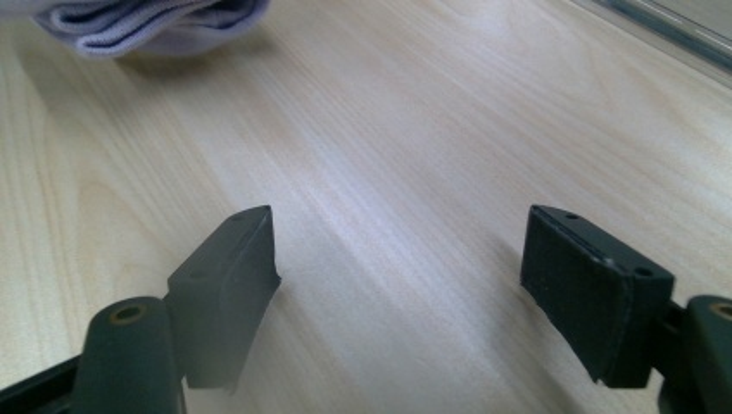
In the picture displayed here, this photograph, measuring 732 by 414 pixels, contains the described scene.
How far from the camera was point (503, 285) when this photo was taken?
10.5cm

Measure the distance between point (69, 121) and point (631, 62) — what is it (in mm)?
216

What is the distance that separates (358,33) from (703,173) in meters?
0.134

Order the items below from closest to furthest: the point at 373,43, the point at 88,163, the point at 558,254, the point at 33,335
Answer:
the point at 558,254
the point at 33,335
the point at 88,163
the point at 373,43

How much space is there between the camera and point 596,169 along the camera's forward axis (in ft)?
0.401

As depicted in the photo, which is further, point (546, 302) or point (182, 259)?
point (182, 259)

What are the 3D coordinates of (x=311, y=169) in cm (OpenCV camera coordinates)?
(-1.8, -1.2, 12.6)

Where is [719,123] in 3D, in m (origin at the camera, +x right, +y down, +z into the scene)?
(0.122, -0.029, 0.129)

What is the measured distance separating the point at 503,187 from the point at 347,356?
0.231ft

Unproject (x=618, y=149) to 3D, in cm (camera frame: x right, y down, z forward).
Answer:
(8.6, -1.9, 12.6)

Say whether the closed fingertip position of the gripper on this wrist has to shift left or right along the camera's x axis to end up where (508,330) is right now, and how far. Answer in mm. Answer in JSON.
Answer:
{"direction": "right", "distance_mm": 29}

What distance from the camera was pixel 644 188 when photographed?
11.8 centimetres

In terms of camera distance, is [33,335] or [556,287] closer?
[556,287]

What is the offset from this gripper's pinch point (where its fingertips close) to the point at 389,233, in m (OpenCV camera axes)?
(-0.002, 0.002, 0.002)

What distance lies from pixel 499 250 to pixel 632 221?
4.3 centimetres

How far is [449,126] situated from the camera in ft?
0.435

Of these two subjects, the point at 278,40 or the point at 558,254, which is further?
the point at 278,40

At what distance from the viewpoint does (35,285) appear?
4.34 inches

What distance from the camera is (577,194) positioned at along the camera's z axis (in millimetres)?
118

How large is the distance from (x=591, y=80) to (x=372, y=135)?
3.41 inches

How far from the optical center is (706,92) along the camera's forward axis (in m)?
0.136

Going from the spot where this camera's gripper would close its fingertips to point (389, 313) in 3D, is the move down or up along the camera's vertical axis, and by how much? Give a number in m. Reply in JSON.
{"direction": "down", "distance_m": 0.023}

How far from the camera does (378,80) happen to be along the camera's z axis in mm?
144

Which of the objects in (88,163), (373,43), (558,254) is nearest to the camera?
(558,254)

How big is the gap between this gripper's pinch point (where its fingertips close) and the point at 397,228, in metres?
0.003

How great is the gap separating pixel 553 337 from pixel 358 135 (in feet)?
0.282

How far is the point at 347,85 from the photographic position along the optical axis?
0.144m
